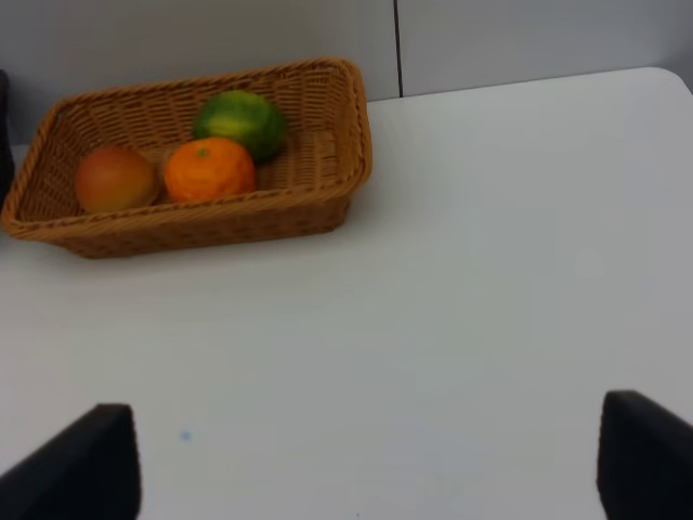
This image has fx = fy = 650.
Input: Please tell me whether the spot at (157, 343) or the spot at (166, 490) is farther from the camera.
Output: the spot at (157, 343)
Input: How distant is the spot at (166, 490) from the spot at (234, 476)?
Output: 43 mm
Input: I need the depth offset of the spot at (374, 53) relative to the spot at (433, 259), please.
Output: 107 mm
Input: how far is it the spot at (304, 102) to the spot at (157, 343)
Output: 269 mm
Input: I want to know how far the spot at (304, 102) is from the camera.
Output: 620 mm
